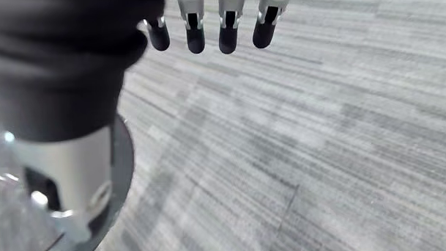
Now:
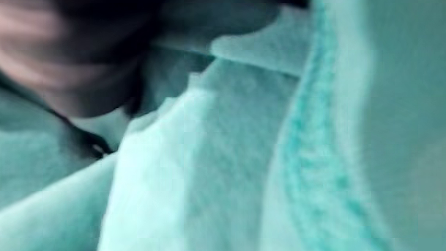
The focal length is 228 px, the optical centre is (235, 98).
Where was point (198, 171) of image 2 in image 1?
out of view
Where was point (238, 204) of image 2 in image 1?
out of view
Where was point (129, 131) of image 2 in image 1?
out of view
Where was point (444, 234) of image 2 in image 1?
out of view
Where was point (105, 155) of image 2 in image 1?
out of view
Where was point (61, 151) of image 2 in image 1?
out of view
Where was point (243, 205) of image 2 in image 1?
out of view
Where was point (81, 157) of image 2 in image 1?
out of view
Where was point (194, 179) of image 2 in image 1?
out of view
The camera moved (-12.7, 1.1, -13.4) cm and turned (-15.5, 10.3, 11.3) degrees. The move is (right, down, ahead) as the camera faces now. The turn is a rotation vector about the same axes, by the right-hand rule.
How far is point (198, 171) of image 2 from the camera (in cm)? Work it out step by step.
In image 1: out of view, so can't triangulate
Depth by eye ≈ 5.2 cm
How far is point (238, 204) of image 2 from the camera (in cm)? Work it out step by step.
In image 1: out of view, so can't triangulate
Depth by eye ≈ 4.8 cm
